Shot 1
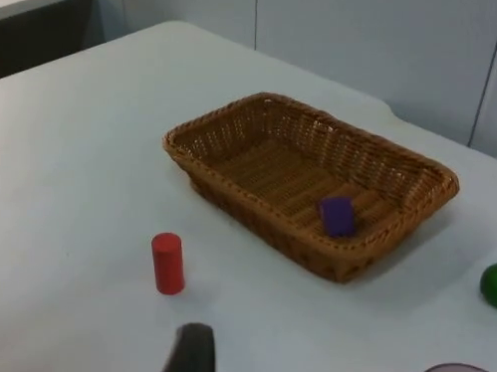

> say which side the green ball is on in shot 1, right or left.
Right
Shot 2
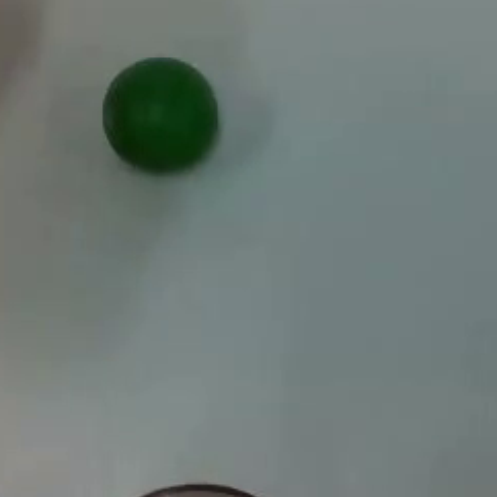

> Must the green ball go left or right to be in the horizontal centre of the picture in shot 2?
Right
